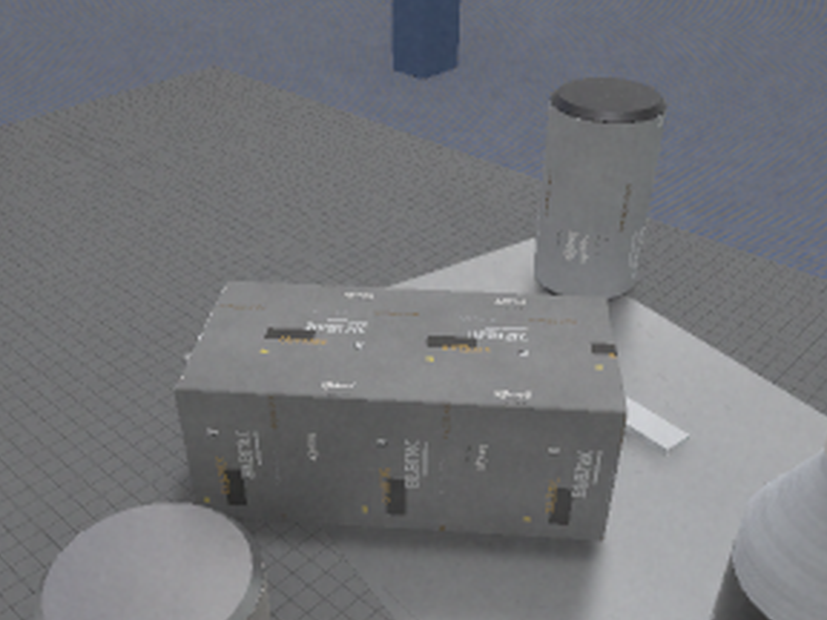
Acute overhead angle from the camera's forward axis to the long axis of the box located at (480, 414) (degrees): 86°
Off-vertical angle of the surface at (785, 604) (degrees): 1°
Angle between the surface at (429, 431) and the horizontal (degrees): 90°
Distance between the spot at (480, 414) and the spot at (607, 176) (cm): 21.1 centimetres
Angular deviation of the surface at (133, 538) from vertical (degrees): 90°
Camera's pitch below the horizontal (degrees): 32°
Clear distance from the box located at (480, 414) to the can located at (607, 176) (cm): 11.2 centimetres
